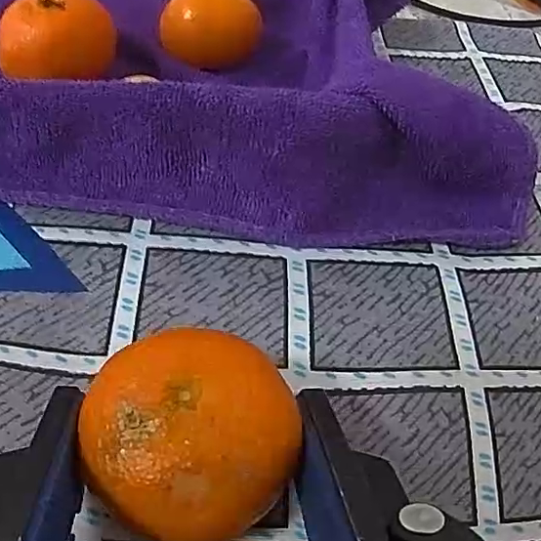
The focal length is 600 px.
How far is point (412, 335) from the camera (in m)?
0.140
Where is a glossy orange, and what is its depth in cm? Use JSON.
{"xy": [189, 422], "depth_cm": 9.5}
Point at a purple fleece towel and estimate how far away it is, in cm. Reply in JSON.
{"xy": [320, 145], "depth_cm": 14.8}
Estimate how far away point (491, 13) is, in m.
0.266
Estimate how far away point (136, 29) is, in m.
0.230
